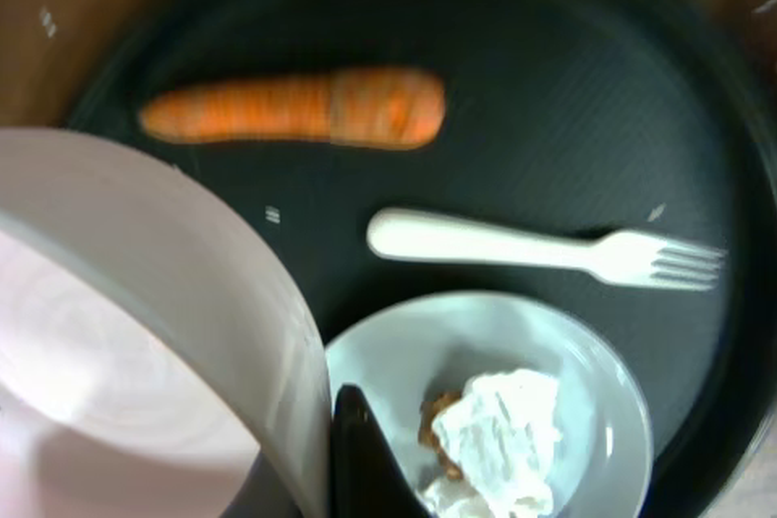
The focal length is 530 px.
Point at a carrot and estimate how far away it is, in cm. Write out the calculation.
Pixel: (374, 107)
Endpoints: (144, 108), (444, 108)
Size in the image = 444 - 144 = 300 px
Real size ≈ 12.9 cm
Depth = focal length × real size / size in the image = 530 × 12.9 / 300 = 22.8 cm
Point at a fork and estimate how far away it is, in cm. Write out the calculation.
Pixel: (638, 259)
Endpoints: (367, 233), (720, 266)
Size in the image = √((720 - 367)² + (266 - 233)²) = 355 px
Real size ≈ 17.6 cm
Depth = focal length × real size / size in the image = 530 × 17.6 / 355 = 26.3 cm
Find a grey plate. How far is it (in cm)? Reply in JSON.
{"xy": [450, 337], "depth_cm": 25.5}
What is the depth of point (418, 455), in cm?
27.5
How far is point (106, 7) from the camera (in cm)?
23.4
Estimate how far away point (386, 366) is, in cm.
26.1
